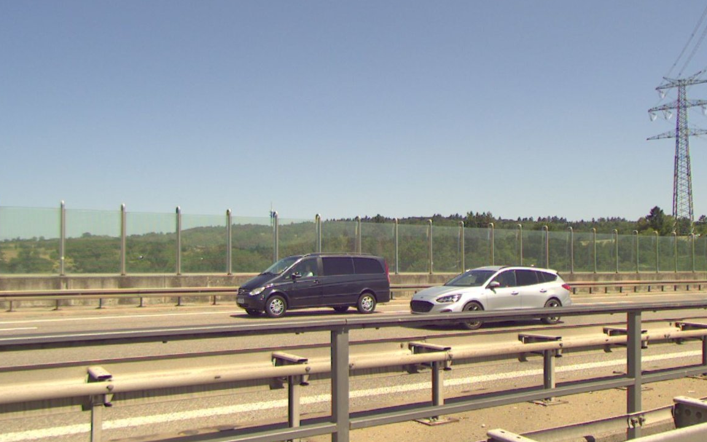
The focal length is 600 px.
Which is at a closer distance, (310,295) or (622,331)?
(622,331)

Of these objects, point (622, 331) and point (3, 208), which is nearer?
point (622, 331)

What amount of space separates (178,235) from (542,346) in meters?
19.4

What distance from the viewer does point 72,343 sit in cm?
1058

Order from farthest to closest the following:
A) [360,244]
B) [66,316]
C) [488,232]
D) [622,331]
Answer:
[488,232]
[360,244]
[66,316]
[622,331]

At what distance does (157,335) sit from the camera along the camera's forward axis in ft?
40.0

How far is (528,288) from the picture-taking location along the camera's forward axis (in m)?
15.2

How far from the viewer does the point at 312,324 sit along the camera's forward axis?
1434 cm

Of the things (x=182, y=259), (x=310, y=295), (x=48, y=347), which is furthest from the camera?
(x=182, y=259)

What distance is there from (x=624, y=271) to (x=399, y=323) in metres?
27.1

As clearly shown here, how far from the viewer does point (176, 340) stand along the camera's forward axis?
36.5 feet

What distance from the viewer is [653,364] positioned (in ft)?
25.0

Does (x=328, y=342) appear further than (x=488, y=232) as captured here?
No

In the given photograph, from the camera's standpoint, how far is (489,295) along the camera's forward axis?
50.8 feet

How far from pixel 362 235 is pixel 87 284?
1168 cm

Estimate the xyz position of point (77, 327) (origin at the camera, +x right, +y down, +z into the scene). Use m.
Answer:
(-6.21, 2.31, 13.64)

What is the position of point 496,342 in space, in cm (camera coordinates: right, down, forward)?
(137, 111, 573)

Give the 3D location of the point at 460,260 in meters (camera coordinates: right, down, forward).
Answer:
(5.36, 1.90, 30.03)

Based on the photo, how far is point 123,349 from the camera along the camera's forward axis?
10130mm

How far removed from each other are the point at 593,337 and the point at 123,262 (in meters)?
19.5

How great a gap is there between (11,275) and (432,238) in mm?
17754

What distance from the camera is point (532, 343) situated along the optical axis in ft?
17.9

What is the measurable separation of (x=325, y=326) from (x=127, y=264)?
36.9ft
